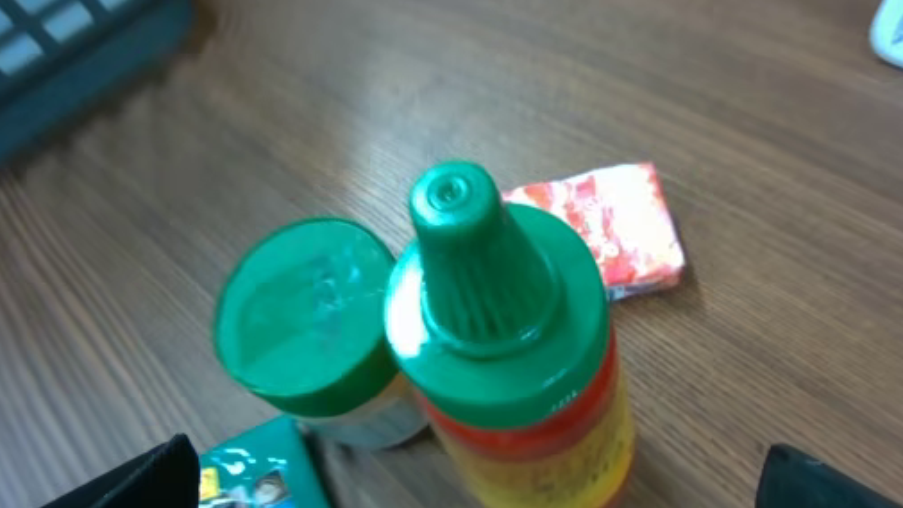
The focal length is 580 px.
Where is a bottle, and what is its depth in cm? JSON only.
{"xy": [497, 324], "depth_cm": 9.0}
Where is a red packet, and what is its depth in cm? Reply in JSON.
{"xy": [605, 201], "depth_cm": 25.6}
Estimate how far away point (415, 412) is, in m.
0.222
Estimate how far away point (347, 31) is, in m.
0.388
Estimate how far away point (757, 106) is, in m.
0.298
